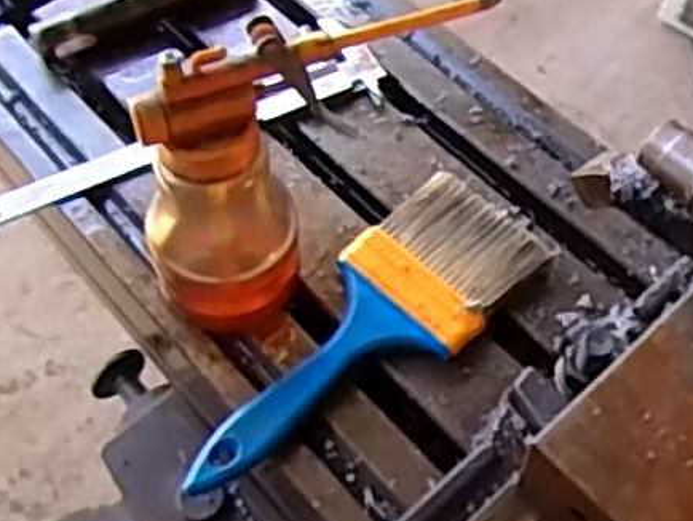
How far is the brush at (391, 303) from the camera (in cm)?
46.3
